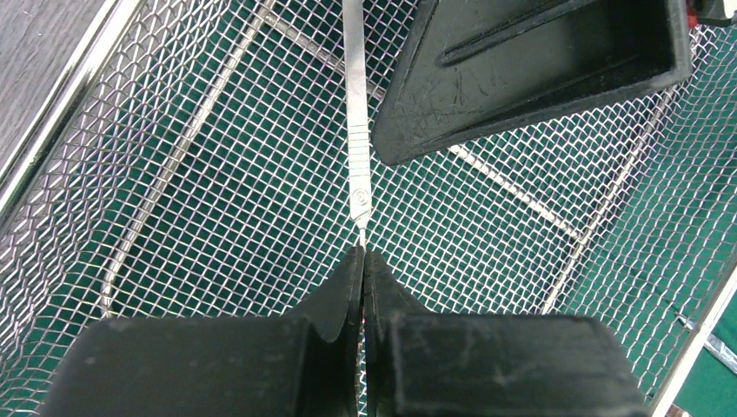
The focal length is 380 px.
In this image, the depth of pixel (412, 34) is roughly 4.0 inches.
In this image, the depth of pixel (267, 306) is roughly 7.0 inches.
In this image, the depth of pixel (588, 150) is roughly 8.2 inches.
